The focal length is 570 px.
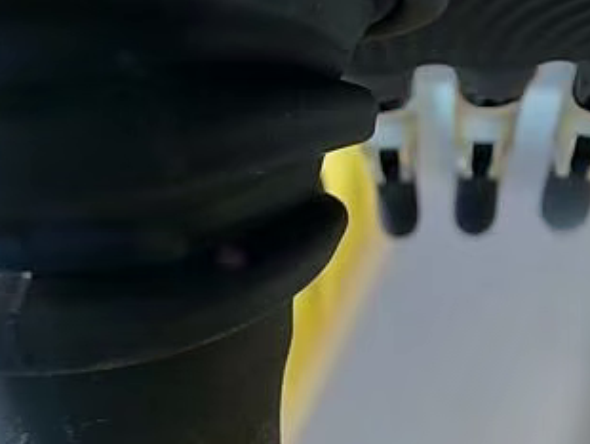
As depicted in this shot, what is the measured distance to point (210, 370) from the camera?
6.9cm

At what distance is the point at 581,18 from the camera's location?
0.076 metres

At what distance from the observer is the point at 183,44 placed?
53 mm

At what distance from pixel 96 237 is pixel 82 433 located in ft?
0.079

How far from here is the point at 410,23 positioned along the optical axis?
70mm

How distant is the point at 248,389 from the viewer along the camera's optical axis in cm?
7.3

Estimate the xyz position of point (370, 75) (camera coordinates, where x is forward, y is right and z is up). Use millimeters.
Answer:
(104, 14, 25)

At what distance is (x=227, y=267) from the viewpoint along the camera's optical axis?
63mm

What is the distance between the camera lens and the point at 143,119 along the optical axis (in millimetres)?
53

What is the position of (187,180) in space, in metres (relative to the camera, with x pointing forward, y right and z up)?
(0.055, -0.009, 0.003)

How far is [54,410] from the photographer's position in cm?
6.6

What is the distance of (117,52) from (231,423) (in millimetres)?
45

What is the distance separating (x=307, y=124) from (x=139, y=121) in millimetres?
16

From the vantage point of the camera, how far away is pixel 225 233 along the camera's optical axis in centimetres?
6.4

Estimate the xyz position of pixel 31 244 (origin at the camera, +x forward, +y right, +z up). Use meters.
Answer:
(0.058, -0.023, -0.002)
